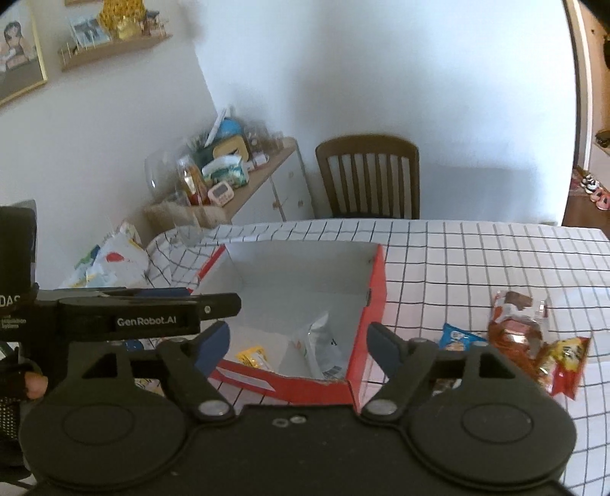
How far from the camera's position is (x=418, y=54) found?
755mm

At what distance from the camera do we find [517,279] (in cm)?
37.0

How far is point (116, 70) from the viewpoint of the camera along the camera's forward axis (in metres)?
0.65

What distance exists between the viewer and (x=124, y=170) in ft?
2.53

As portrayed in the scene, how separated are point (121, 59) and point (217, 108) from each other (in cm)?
55.1

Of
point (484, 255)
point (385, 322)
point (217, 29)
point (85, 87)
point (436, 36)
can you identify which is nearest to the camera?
point (385, 322)

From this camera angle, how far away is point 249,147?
1.09 m

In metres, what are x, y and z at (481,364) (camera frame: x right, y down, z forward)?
(0.058, 0.033, 0.072)

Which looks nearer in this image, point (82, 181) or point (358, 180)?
point (82, 181)

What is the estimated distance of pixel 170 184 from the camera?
80.8cm

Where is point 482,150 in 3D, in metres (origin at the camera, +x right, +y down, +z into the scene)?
(0.730, -0.439, 0.901)

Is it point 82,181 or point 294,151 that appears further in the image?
point 294,151

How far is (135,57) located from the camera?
706mm

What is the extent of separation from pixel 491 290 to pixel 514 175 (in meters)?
0.89

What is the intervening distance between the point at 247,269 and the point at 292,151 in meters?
0.78

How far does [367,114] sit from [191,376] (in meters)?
1.14

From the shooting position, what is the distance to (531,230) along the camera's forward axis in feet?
1.43

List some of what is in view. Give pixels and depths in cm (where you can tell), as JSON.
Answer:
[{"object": "yellow packet", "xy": [254, 357], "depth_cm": 36.6}, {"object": "yellow-red packet", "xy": [568, 359]}, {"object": "blue packet", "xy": [458, 338], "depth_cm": 30.2}, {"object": "silver-white packet", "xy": [320, 343], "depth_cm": 37.3}, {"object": "red-brown packet", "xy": [515, 324], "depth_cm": 27.3}]
